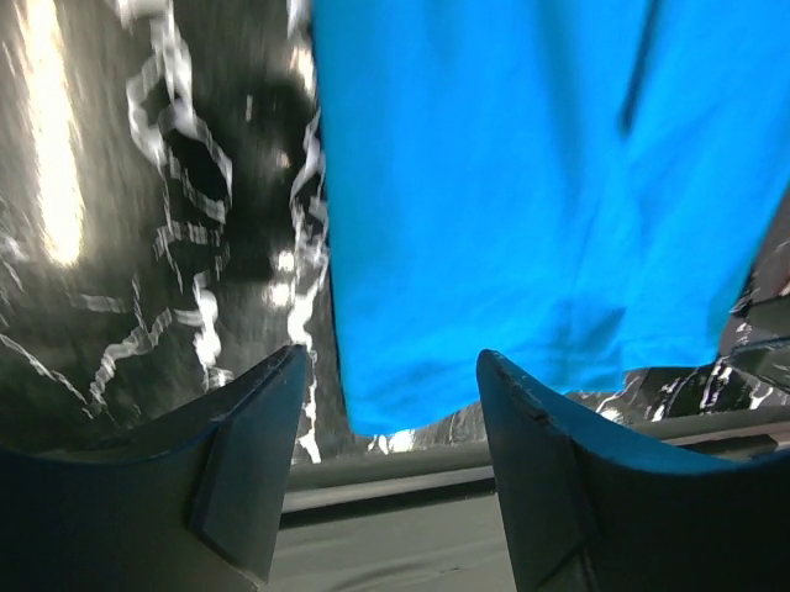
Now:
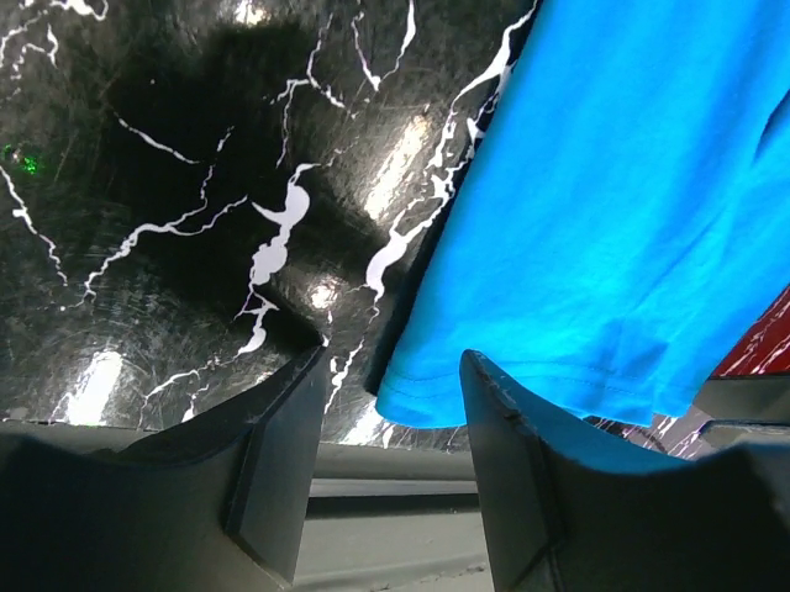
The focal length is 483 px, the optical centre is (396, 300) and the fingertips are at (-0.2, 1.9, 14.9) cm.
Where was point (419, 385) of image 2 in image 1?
[367, 402]
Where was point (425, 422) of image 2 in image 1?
[393, 430]
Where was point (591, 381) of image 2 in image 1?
[555, 359]
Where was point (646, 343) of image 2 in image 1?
[601, 312]
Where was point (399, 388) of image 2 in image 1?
[355, 407]
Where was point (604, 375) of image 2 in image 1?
[564, 351]
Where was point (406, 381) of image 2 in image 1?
[359, 403]
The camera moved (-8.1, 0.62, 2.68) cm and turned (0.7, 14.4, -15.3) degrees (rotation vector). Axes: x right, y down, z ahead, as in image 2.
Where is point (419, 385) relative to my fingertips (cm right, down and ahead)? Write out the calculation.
In image 1: (367, 402)
Lens distortion: small
Without the rotation = (367, 402) rotated by (-0.7, -14.4, 15.3) degrees = (213, 385)
Shift in x = 213 − 419 = -206 px
Pixels from centre = 213 − 396 = -183 px
Depth = (focal length × move right − pixels from centre × move ahead) / shift = (483 × (-8.1) − (-183) × 2.68) / (-206) = (-3912.3 − (-490.44)) / (-206) = -3421.86 / (-206) = 16.6 cm
Right of the camera = (x − centre x) × depth / focal length = (419 − 396) × 16.6 / 483 = 0.8 cm
Down from the camera = (y − centre y) × depth / focal length = (385 − 300) × 16.6 / 483 = 2.9 cm
From the fingertips = (right, down, depth) − fingertips = (0.8, 2.9, 16.6) − (-0.2, 1.9, 14.9) = (1.0, 1.0, 1.7) cm
If I closed now, would that point be between the fingertips? no
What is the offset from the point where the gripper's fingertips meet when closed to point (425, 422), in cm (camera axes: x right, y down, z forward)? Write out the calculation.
In image 1: (393, 430)
Lens distortion: small
Without the rotation = (393, 430) rotated by (-0.7, -14.4, 15.3) degrees = (233, 420)
Shift in x = 233 − 425 = -192 px
Pixels from centre = 233 − 396 = -163 px
Depth = (focal length × move right − pixels from centre × move ahead) / shift = (483 × (-8.1) − (-163) × 2.68) / (-192) = (-3912.3 − (-436.84)) / (-192) = -3475.46 / (-192) = 18.1 cm
Right of the camera = (x − centre x) × depth / focal length = (425 − 396) × 18.1 / 483 = 1.1 cm
Down from the camera = (y − centre y) × depth / focal length = (422 − 300) × 18.1 / 483 = 4.6 cm
From the fingertips = (right, down, depth) − fingertips = (1.1, 4.6, 18.1) − (-0.2, 1.9, 14.9) = (1.3, 2.7, 3.2) cm
If I closed now, would that point be between the fingertips? no
